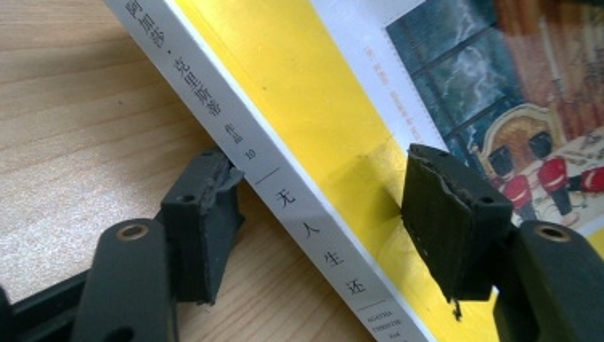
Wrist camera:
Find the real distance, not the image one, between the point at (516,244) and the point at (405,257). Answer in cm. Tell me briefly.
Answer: Just about 3.9 cm.
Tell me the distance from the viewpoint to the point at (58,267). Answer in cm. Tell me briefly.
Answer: Approximately 8.4 cm.
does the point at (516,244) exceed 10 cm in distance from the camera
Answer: No.
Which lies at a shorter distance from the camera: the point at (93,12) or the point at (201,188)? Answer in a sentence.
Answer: The point at (201,188) is closer to the camera.
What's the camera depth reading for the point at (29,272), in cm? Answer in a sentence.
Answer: I'd say 8.0 cm.
